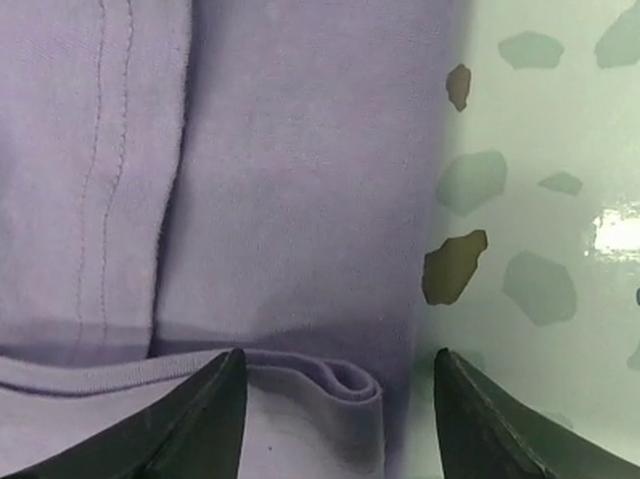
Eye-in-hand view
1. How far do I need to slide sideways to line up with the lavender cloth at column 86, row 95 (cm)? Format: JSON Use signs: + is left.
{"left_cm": 5.5}
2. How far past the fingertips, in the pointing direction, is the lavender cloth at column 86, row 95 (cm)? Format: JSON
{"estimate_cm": 3.9}
